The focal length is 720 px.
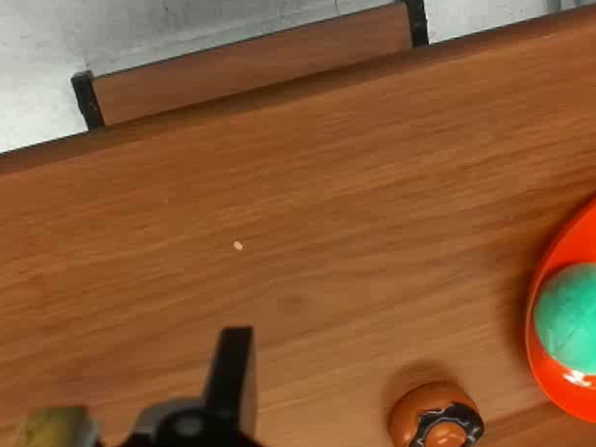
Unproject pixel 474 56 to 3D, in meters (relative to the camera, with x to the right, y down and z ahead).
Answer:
(0.098, -0.092, 0.401)

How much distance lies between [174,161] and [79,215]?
0.190 feet

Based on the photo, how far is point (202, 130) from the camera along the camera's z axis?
38.7cm

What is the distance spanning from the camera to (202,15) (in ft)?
3.466

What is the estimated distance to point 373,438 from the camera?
1.600ft

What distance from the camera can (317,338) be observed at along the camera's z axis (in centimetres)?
44.8

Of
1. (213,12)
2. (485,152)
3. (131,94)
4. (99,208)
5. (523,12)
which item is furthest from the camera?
(523,12)

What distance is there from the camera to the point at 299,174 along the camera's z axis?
40.6 centimetres

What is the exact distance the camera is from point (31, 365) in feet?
1.354

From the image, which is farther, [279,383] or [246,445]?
[279,383]

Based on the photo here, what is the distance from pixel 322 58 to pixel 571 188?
59.1 cm

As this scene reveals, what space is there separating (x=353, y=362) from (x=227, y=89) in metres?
0.585

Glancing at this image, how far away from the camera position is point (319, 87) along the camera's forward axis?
394 millimetres

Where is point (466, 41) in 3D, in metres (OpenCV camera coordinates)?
(0.095, -0.101, 0.405)

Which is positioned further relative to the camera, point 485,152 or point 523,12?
point 523,12

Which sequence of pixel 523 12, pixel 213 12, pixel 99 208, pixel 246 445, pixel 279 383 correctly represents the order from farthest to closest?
pixel 523 12 → pixel 213 12 → pixel 279 383 → pixel 99 208 → pixel 246 445

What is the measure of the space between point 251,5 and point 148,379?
75.2cm

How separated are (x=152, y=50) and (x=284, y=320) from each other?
28.44 inches

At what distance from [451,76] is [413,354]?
0.593 feet

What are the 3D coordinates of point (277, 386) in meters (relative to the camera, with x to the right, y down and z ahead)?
(-0.013, 0.105, 0.455)

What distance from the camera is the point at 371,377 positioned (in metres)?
0.467

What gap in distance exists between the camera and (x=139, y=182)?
1.277 ft

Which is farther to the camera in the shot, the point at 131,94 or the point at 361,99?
the point at 131,94
